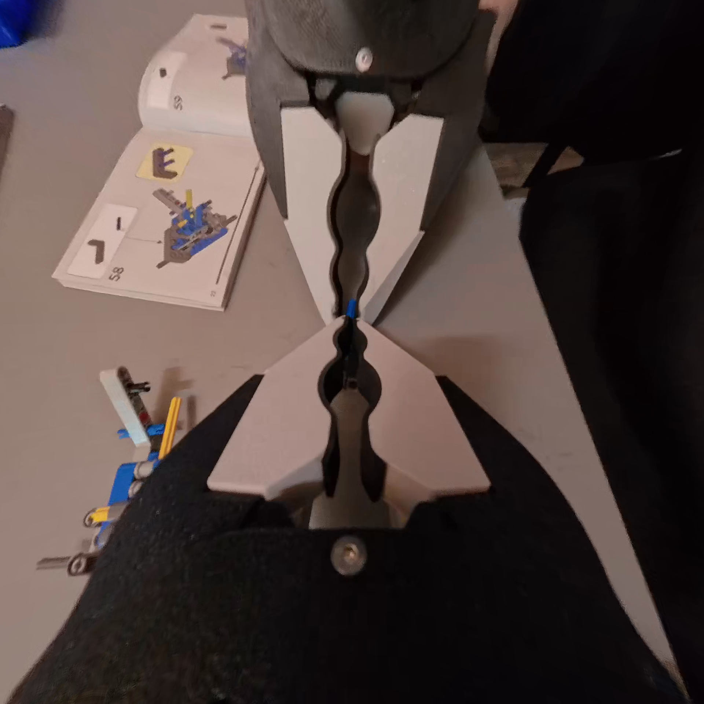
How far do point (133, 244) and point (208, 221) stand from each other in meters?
0.048

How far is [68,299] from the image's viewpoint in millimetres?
182

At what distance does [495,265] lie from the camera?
18.2 cm

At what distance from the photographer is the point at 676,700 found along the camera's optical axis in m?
0.040

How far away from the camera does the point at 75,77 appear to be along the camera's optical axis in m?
0.239

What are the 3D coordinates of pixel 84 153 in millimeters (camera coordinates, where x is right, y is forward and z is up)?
(-195, 215, 145)

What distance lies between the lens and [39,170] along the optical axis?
21.2 cm

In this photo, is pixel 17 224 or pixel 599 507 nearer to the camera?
pixel 599 507

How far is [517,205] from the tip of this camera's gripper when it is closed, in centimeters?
24.4

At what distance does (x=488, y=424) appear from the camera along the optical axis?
0.263ft

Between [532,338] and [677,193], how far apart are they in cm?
10.3

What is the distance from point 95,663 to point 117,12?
17.52 inches

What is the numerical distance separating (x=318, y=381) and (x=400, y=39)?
122 mm

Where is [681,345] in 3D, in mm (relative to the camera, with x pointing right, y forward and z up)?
(154, 138, 3)

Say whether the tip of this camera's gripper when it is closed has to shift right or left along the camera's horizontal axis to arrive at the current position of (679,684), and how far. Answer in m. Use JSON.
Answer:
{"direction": "right", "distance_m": 0.133}

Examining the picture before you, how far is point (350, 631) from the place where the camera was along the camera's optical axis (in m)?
0.042

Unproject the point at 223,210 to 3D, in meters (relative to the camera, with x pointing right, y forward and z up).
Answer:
(-0.085, 0.195, 0.093)

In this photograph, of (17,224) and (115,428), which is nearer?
(115,428)

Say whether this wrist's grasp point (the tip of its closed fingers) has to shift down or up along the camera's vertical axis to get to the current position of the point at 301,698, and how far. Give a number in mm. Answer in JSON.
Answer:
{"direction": "down", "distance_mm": 57}

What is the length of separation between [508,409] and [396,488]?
115 millimetres

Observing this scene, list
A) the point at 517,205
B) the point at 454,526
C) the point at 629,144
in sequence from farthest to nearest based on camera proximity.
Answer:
the point at 517,205 → the point at 629,144 → the point at 454,526

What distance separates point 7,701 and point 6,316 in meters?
0.189

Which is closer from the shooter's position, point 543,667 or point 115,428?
point 543,667

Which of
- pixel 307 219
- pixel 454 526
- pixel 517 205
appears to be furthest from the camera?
pixel 517 205

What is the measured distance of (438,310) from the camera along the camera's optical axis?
17.5cm

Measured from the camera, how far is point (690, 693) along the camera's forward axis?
14.0 centimetres

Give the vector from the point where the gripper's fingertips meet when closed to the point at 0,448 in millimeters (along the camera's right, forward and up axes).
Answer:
(-186, 4, -66)
